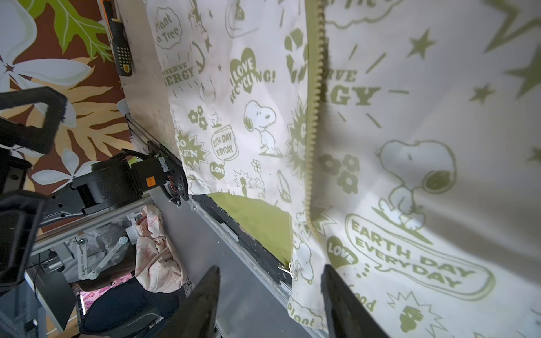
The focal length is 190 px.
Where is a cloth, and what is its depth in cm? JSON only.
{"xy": [160, 275], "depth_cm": 61.9}
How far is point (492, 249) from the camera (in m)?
0.09
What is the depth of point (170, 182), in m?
0.44
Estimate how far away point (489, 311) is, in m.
0.10
